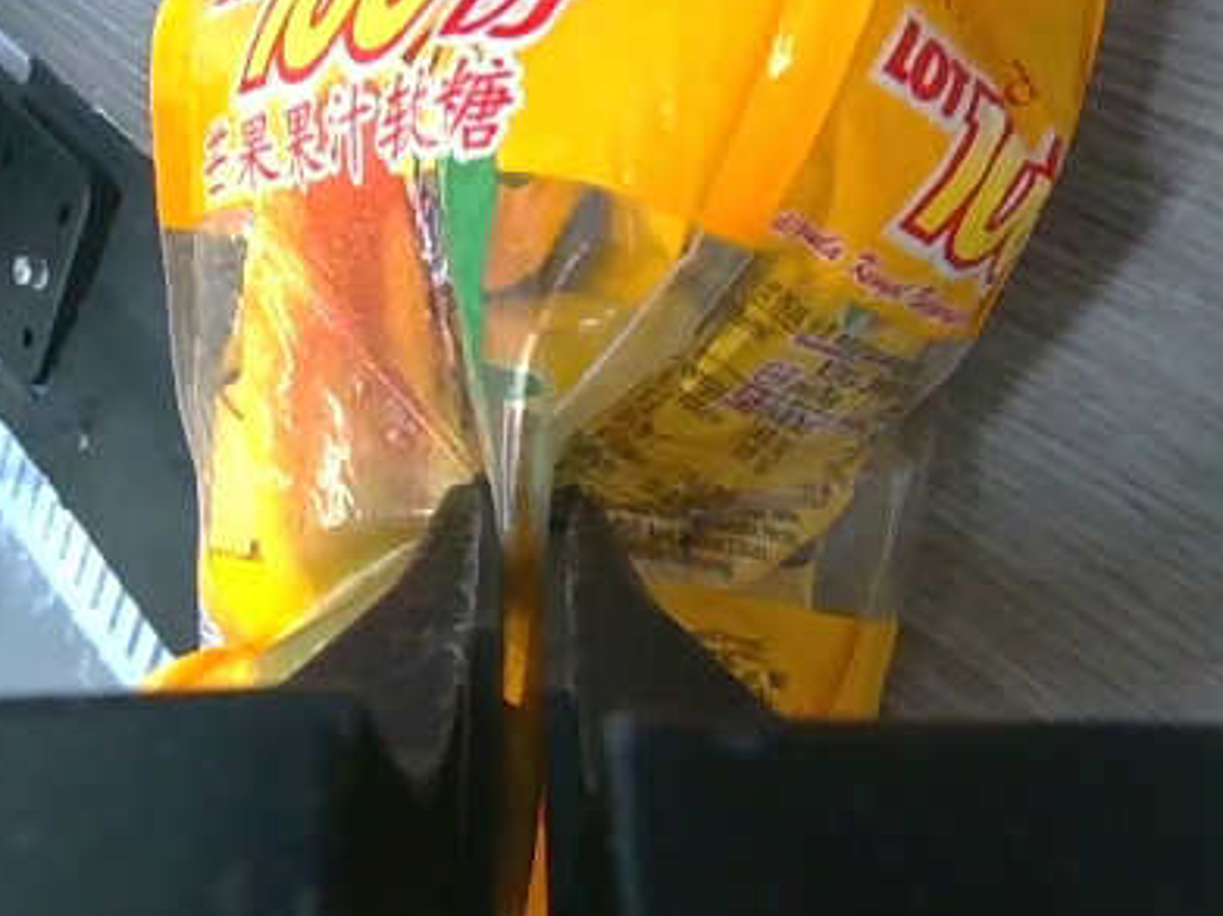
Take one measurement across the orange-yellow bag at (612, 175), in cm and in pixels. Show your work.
True size ~ 12.1 cm
Opposite edges: (161, 175), (1055, 175)
Apparent size = 1055 - 161 = 894 px
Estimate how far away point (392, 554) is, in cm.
15.2
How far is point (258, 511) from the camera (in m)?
0.167
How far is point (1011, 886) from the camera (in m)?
0.031
